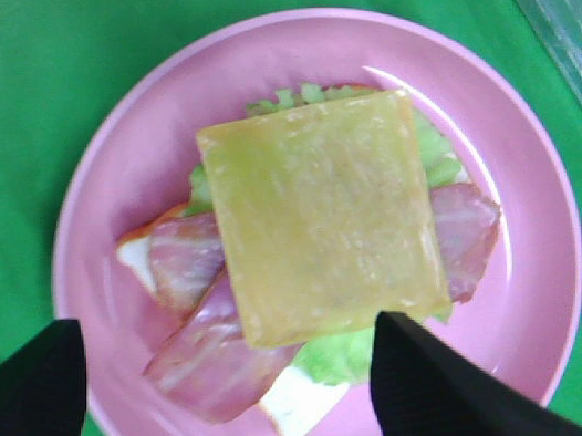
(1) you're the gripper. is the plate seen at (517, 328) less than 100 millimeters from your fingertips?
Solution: Nope
